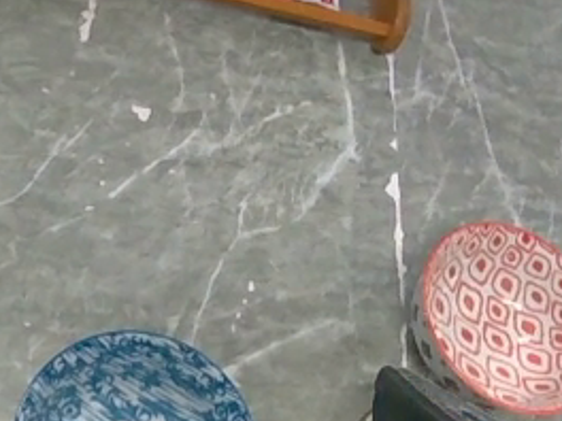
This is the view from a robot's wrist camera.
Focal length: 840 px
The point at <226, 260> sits 51.0 cm from the camera.
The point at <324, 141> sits 58.4 cm from the camera.
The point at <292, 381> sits 48.7 cm from the camera.
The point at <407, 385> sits 13.4 cm from the camera.
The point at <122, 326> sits 46.4 cm from the camera.
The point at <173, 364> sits 41.5 cm from the camera.
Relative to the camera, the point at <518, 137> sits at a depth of 65.3 cm.
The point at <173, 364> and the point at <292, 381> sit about 9.6 cm from each other.
